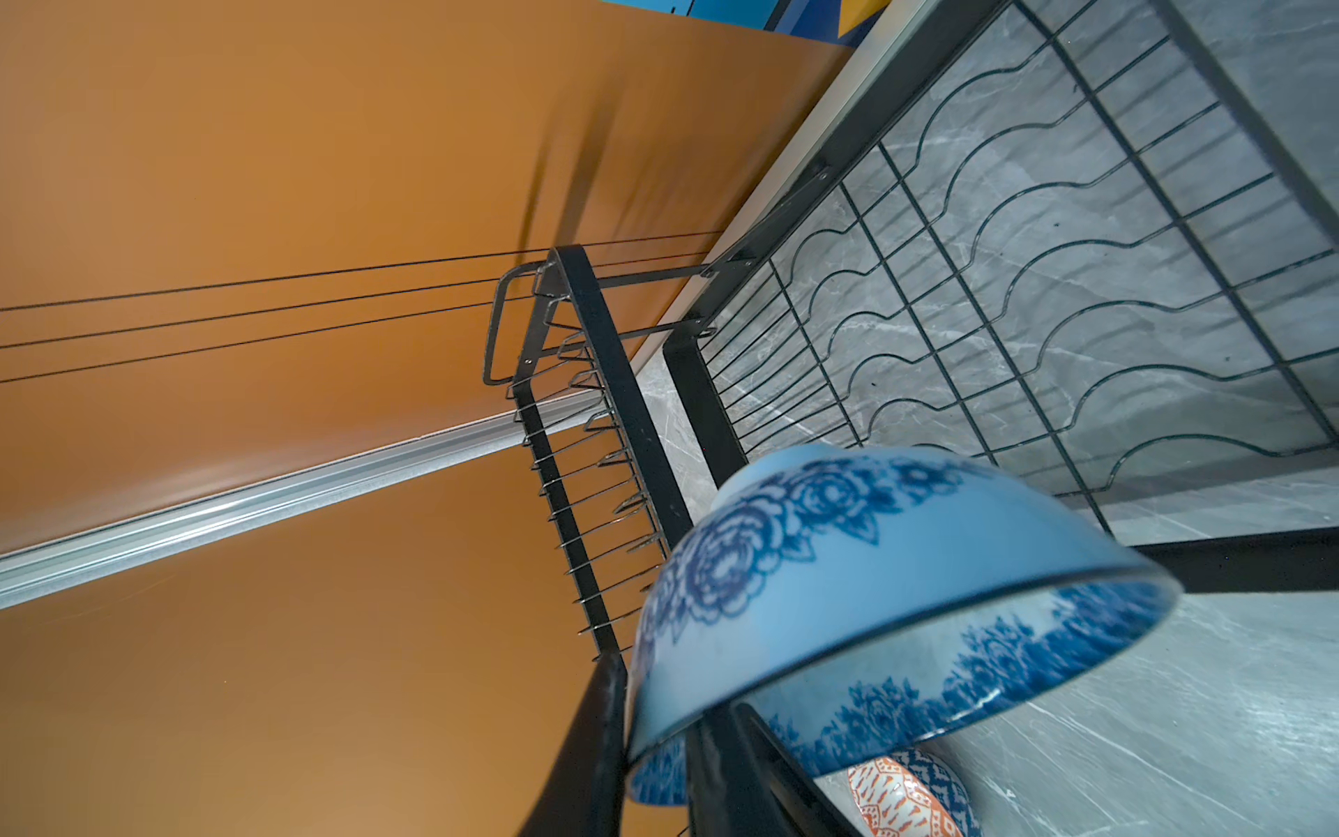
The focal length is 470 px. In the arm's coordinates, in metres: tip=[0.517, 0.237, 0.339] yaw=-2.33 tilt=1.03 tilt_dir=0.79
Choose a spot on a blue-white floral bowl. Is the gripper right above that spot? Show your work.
Blue-white floral bowl: at (881, 594)
Where the gripper would land: (1172, 360)
Error right in the picture ≈ 0.031 m, ignoring height (the point only appears left of the landing spot because of the viewpoint)
Error up in the picture ≈ 0.037 m, ignoring height (the point only appears below the landing spot because of the viewpoint)
Picture right, in the arm's axes = (cos(yaw), sin(yaw)) = (cos(-2.33), sin(-2.33)) = (-0.688, -0.725)
Picture up, in the arm's axes = (-sin(yaw), cos(yaw)) = (0.725, -0.688)
Move = error right × picture right + error up × picture up = 0.031 × (-0.688, -0.725) + 0.037 × (0.725, -0.688) = (0.005, -0.048) m
Goal = tip + move = (0.517, 0.237) + (0.005, -0.048) = (0.522, 0.189) m
Distance to move = √(0.005² + (-0.048)²) = 0.048 m
Lined up (within 0.02 m)? 0.048 ≥ 0.02, so no
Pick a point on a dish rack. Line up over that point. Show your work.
Dish rack: at (1053, 234)
Where the gripper would land: (1172, 360)
Error right in the picture ≈ -0.068 m
Error up in the picture ≈ 0.053 m
Picture right, in the arm's axes = (cos(yaw), sin(yaw)) = (cos(-2.33), sin(-2.33)) = (-0.688, -0.725)
Picture up, in the arm's axes = (-sin(yaw), cos(yaw)) = (0.725, -0.688)
Move = error right × picture right + error up × picture up = -0.068 × (-0.688, -0.725) + 0.053 × (0.725, -0.688) = (0.085, 0.013) m
Goal = tip + move = (0.517, 0.237) + (0.085, 0.013) = (0.602, 0.250) m
Distance to move = √(0.085² + 0.013²) = 0.086 m
Lined up before the move (within 0.02 m)? 0.086 ≥ 0.02, so no
